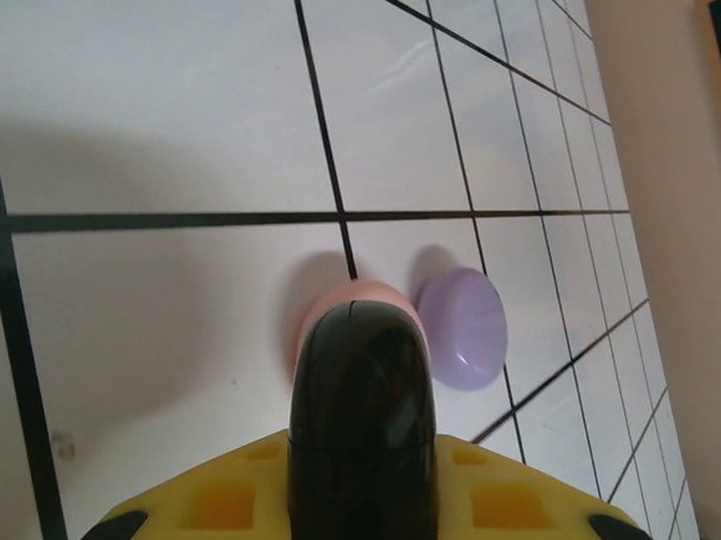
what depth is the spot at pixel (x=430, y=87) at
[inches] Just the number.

9.3

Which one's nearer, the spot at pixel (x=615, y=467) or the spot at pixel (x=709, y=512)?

spot at pixel (x=615, y=467)

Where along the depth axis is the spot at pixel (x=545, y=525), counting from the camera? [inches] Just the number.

2.6

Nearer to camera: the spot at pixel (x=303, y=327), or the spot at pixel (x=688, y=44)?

spot at pixel (x=303, y=327)

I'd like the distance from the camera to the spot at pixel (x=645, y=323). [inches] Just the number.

20.3

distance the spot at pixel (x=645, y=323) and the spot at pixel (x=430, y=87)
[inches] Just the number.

16.2

